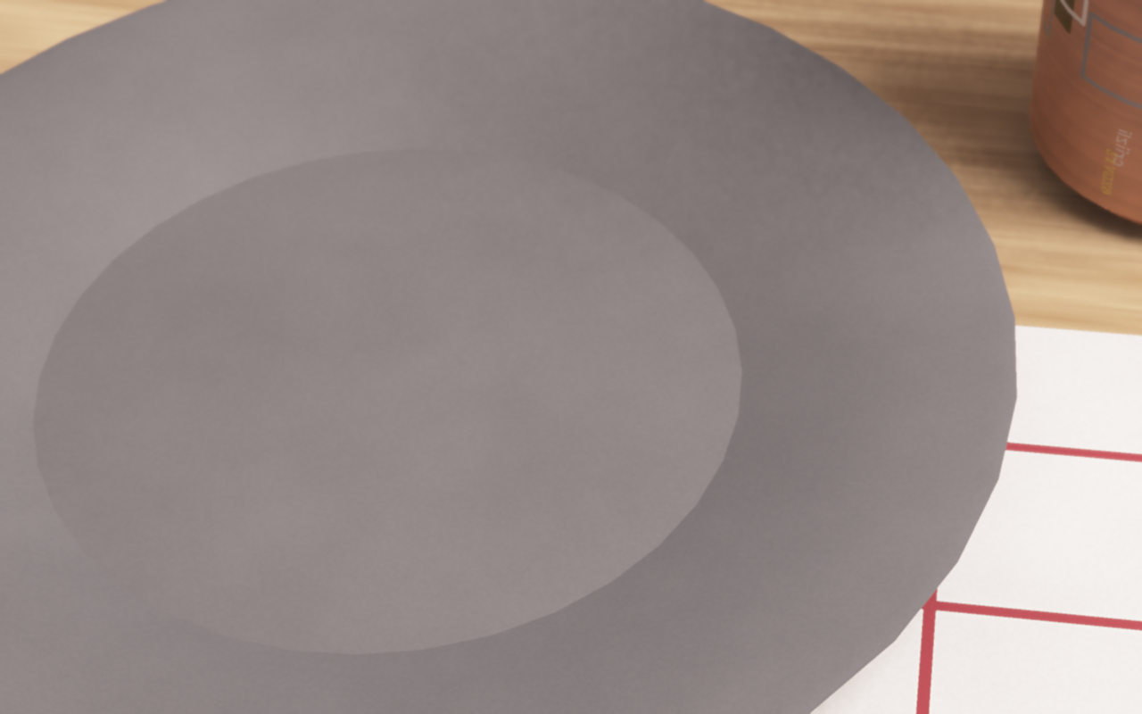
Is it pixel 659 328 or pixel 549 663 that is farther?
pixel 659 328

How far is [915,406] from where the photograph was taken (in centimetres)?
40.5

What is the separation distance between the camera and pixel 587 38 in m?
0.483

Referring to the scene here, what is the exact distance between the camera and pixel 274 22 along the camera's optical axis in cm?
48.9

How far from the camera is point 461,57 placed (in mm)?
483

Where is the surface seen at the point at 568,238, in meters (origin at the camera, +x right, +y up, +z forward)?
(0.000, 0.023, 0.453)

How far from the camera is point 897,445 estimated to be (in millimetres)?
400

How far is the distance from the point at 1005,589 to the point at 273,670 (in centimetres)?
12.1

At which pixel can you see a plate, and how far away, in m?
(476, 363), 0.430 m

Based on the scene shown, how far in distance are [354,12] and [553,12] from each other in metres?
0.041

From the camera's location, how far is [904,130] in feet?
1.486

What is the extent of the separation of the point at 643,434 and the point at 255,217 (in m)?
0.096

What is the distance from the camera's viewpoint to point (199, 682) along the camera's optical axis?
1.231ft

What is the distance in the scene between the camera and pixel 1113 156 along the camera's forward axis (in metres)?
0.443

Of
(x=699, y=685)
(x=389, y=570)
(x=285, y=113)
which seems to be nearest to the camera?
(x=699, y=685)

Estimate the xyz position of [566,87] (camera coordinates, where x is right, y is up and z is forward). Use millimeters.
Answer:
(-1, 54, 477)

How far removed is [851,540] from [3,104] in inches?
7.74
